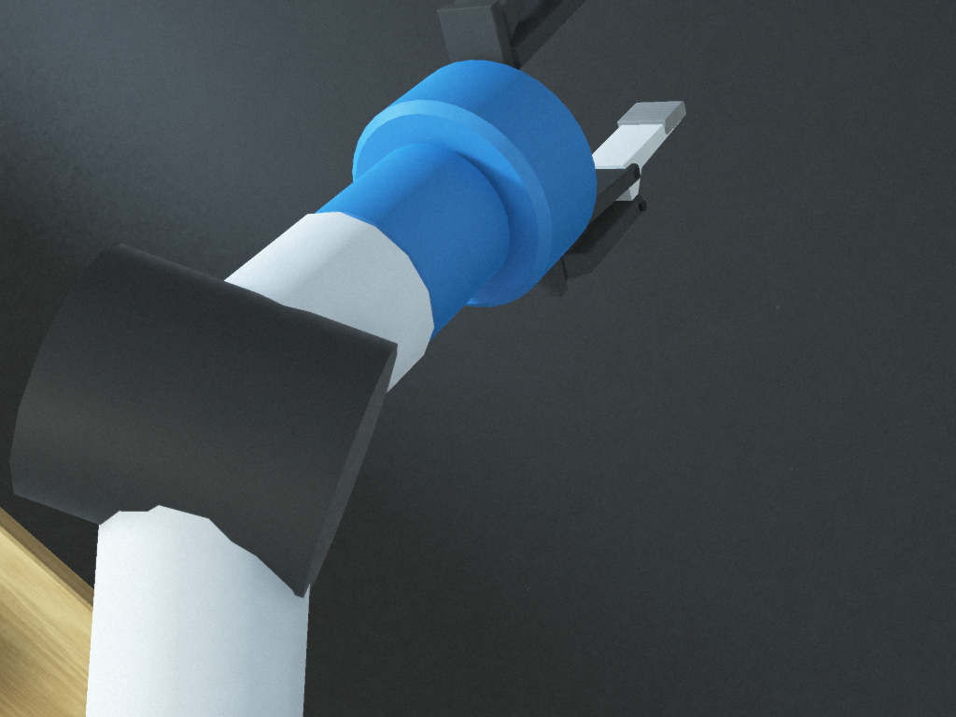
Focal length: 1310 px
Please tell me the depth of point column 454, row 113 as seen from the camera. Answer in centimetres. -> 42.1 centimetres.
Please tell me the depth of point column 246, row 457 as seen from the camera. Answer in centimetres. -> 32.3 centimetres.
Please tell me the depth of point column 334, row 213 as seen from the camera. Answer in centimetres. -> 39.1 centimetres.
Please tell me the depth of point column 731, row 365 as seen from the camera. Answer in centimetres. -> 135.9 centimetres.
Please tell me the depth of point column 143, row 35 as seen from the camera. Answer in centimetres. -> 135.7 centimetres.
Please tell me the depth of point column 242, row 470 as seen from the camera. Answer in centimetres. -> 32.3 centimetres.
